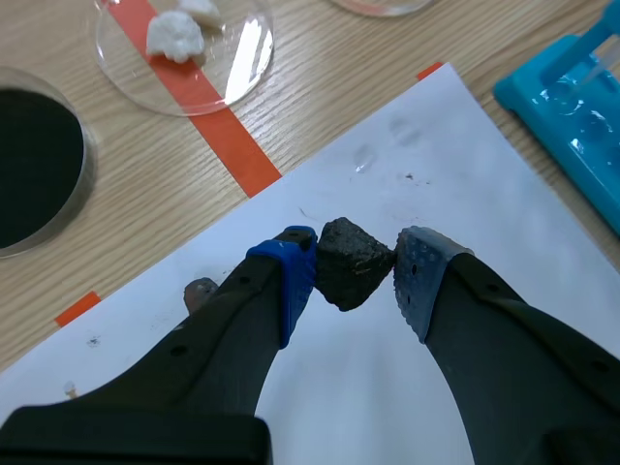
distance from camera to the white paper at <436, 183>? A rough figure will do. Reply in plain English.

It's roughly 0.20 metres from the lens.

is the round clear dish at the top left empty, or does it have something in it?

it has white lumps in it

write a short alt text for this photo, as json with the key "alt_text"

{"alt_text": "a robot gripper with blue fingertips holding a dark lump above a white sheet on a wooden table"}

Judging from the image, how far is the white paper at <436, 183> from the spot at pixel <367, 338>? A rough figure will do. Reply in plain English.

0.09 metres or so.

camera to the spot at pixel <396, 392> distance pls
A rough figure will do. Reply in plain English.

Somewhere near 0.18 metres.

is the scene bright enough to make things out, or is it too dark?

it's bright enough to make things out easily.

